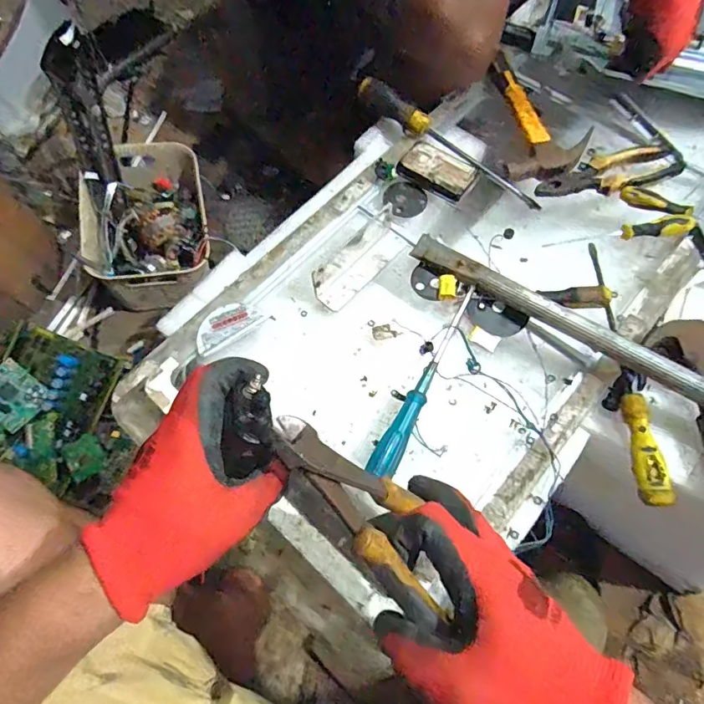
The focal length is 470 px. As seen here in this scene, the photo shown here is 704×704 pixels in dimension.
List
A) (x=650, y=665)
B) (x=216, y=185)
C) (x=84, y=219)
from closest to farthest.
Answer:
1. (x=650, y=665)
2. (x=84, y=219)
3. (x=216, y=185)

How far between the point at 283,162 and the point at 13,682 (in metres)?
0.956

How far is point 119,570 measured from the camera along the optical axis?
0.834 feet

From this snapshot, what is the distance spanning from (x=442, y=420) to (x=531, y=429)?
0.296 feet

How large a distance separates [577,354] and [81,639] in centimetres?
49.8

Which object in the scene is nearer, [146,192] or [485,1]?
[485,1]

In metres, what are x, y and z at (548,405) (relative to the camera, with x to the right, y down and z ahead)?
(0.208, 0.057, 0.492)

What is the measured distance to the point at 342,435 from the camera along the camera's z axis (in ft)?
1.591

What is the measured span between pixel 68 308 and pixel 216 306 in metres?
0.494

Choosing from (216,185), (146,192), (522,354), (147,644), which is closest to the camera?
(147,644)

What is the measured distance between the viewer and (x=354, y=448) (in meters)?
0.480

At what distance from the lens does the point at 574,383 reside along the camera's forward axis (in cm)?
50.2

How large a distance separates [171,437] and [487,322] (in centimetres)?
36.9

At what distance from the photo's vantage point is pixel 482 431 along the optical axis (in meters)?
0.488

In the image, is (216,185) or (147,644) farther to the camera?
(216,185)

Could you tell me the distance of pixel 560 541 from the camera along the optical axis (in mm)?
685

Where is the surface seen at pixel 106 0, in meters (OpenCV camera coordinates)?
(-0.747, -1.070, 1.420)

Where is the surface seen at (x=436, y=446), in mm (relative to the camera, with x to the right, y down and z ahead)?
(87, 97, 481)

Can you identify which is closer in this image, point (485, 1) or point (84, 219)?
point (485, 1)

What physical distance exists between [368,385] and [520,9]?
736 mm

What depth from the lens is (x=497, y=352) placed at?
0.515 meters

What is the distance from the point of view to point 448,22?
580 mm

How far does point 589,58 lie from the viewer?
66.2 centimetres
